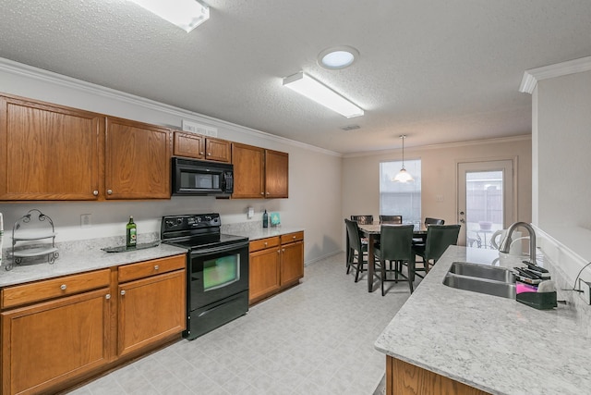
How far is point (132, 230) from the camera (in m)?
2.523
